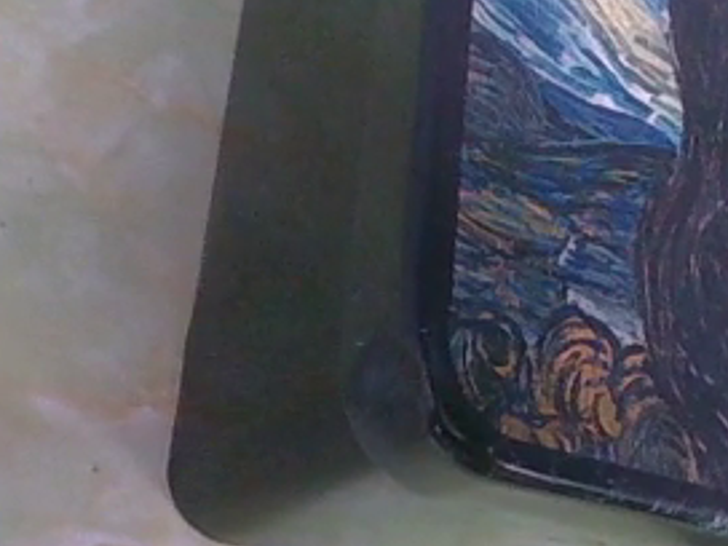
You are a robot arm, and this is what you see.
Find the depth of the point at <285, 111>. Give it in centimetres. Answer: 17.3
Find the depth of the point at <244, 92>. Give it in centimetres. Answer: 20.1
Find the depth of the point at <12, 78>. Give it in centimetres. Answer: 19.3
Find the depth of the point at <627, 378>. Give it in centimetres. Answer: 12.5
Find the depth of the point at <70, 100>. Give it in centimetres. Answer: 19.7
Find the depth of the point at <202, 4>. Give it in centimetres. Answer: 21.7
